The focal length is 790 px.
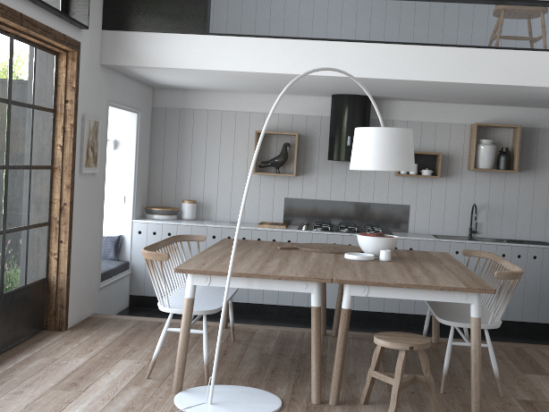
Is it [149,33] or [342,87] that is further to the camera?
[342,87]

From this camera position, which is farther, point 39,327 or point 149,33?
point 149,33

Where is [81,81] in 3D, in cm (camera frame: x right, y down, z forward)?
(-152, -98, 625)

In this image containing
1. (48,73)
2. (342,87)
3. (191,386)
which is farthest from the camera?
(342,87)

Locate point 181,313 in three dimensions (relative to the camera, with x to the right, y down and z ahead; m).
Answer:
(-0.57, 0.67, 4.92)

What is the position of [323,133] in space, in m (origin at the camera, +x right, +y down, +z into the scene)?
(0.52, -0.78, 8.46)

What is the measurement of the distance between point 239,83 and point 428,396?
3.81m

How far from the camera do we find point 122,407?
4.39m

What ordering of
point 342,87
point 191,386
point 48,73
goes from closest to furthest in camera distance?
point 191,386 → point 48,73 → point 342,87

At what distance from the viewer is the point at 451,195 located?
8.37 metres

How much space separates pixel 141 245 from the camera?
8.09 meters

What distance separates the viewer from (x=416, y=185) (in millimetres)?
8401

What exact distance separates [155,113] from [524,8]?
4.01 m

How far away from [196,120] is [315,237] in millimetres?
1872

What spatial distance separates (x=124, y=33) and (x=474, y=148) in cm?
369

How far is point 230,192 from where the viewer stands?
8.56 meters

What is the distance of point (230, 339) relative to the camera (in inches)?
245

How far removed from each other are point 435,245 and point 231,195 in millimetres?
2259

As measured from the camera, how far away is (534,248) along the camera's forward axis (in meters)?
7.77

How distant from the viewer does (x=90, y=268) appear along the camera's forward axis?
6.78 metres

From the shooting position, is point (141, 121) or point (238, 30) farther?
point (141, 121)

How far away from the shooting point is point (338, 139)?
805 centimetres

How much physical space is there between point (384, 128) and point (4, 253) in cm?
267
